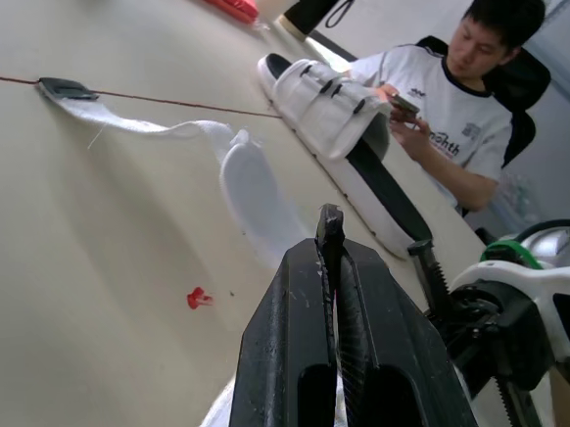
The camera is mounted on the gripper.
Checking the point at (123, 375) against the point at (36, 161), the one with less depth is the point at (123, 375).
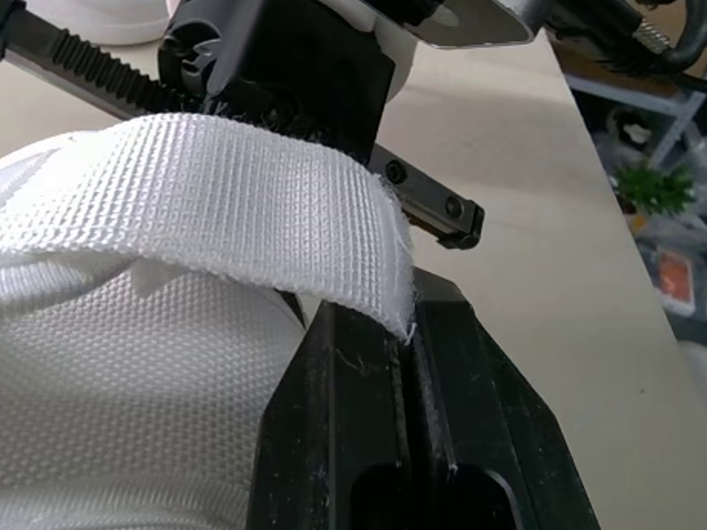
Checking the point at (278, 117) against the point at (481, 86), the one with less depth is the point at (278, 117).
